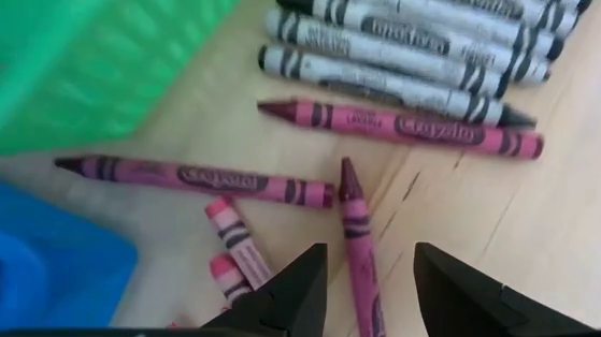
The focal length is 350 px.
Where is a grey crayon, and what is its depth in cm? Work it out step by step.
Pixel: (299, 30)
Edge pixels: (265, 19), (504, 89)
Span in the image = sqrt((504 - 265)^2 + (89 - 19)^2) = 249 px
Real span ≈ 8.0 cm
Depth = focal length * real span / span in the image = 350 * 8.0 / 249 = 11.2 cm
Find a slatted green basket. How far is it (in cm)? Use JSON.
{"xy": [97, 54], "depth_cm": 7.2}
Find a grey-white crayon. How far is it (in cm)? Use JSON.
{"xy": [545, 15], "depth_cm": 11.1}
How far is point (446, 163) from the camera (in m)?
0.117
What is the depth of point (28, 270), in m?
0.060
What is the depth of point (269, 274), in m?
0.113
